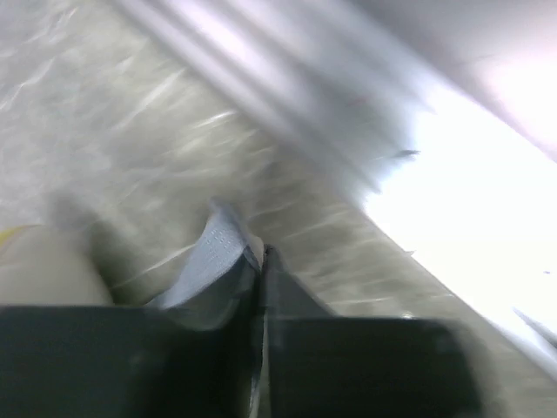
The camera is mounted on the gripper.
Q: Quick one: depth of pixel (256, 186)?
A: 0.269 metres
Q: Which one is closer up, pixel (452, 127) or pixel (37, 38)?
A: pixel (452, 127)
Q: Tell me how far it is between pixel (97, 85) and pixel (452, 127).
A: 0.292 metres
